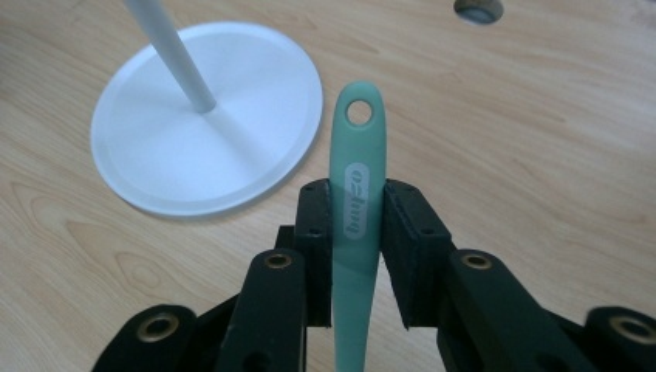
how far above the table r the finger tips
The drop is 142 millimetres.
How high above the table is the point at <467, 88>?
Its height is 0 millimetres.
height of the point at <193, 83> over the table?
It's 44 millimetres up.
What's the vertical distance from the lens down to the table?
The camera is at 247 millimetres.
